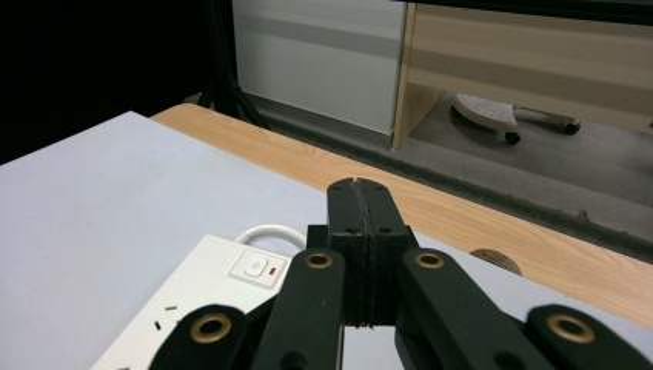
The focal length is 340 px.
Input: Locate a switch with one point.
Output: column 256, row 269
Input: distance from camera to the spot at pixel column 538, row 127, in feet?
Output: 6 feet
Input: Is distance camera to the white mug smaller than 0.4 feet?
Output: I can't see the white mug here.
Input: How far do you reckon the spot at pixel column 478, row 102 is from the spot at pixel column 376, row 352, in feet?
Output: 6 feet
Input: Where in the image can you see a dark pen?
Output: I'd need a view that shows the dark pen, and this one doesn't.
